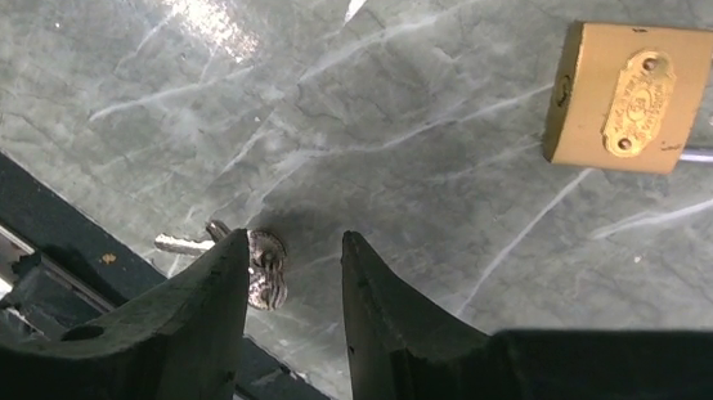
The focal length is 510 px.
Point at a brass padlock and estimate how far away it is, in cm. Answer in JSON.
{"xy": [628, 88], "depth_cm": 12.2}
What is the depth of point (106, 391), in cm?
5.2
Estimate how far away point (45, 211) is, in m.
0.17
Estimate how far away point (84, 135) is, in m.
0.16
